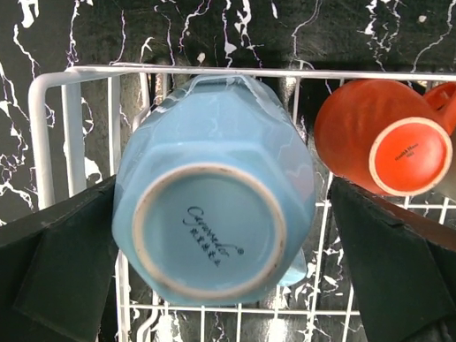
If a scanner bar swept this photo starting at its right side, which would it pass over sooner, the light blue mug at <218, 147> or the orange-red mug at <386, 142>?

The orange-red mug.

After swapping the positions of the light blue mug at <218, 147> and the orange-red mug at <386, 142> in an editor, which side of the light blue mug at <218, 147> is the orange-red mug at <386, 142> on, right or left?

Left.

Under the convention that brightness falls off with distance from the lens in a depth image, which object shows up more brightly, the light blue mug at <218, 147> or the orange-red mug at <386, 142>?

The light blue mug.

